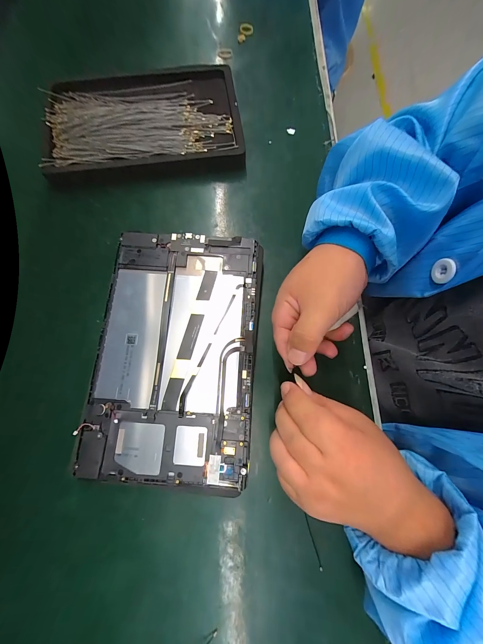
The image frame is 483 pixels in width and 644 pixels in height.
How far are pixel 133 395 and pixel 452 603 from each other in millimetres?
247

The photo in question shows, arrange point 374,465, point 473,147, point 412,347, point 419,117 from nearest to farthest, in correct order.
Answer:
1. point 374,465
2. point 473,147
3. point 419,117
4. point 412,347

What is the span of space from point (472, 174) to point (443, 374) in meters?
0.153

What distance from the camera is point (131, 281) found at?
25.6cm

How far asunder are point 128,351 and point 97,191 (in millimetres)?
203

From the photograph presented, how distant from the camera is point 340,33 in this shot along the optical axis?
0.660 m

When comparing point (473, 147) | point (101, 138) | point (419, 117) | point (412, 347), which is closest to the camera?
point (473, 147)

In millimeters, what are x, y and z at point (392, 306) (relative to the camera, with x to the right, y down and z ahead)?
(169, -18, 276)

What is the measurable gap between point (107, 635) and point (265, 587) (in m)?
0.135

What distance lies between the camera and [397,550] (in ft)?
0.529

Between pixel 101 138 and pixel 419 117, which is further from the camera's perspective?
pixel 101 138

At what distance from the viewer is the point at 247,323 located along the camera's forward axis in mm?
247

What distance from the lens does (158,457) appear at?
0.218 m

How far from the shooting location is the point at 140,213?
0.298 meters

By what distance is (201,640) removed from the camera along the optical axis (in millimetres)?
206

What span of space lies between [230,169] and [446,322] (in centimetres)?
29.1

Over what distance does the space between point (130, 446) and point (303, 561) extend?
0.184m

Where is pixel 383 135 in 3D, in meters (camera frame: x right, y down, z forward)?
(0.107, -0.141, 0.186)

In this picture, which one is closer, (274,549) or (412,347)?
(274,549)

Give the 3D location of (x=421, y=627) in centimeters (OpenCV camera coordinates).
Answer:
(9.7, 16.5, 13.3)

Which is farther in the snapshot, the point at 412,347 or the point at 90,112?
the point at 90,112

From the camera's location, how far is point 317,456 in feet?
0.532

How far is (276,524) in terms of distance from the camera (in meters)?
0.226
